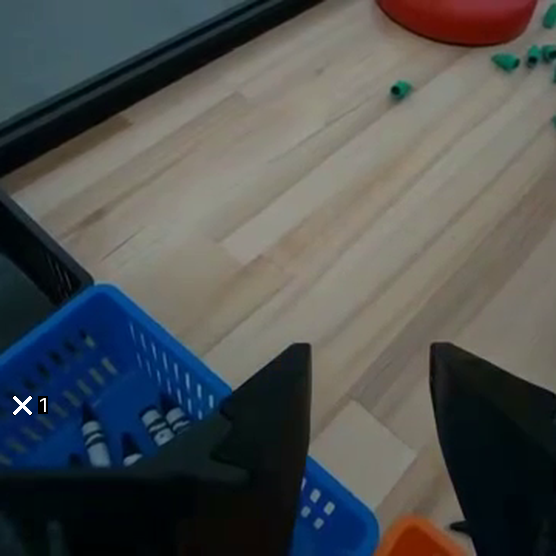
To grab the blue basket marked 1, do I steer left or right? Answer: left
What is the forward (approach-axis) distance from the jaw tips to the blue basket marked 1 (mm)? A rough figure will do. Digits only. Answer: 82
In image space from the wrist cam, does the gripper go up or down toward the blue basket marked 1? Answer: down
